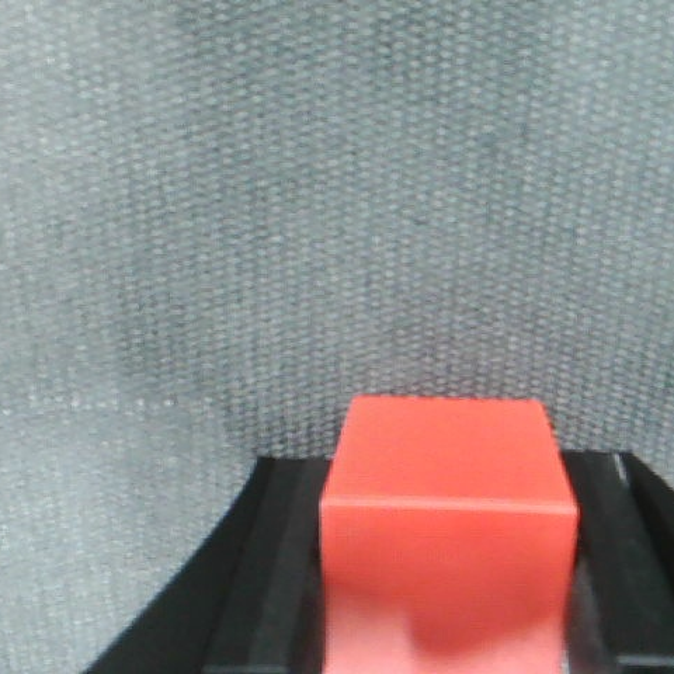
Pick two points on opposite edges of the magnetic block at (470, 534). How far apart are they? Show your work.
Actual size ≈ 3.4 cm
Endpoints: (320, 534), (576, 534)
Apparent size = 576 - 320 = 256 px
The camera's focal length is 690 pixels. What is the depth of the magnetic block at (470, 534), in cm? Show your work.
Depth = focal length * actual size / apparent size = 690 * 3.4 / 256 = 9.2 cm
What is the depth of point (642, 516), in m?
0.10
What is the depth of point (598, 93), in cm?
10.5
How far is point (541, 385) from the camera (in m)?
0.12
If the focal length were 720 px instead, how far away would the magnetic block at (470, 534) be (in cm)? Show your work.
Depth = focal length * actual size / apparent size = 720 * 3.4 / 256 = 9.6 cm
